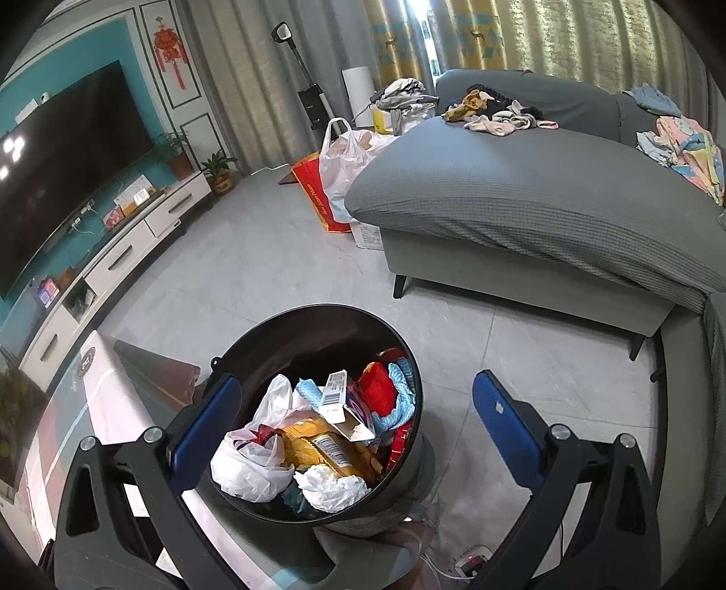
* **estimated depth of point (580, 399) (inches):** 19.1
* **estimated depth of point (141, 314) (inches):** 47.0
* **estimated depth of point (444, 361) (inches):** 26.4
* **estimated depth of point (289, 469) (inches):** 7.6
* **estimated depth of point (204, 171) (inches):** 76.3
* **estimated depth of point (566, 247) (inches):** 15.3
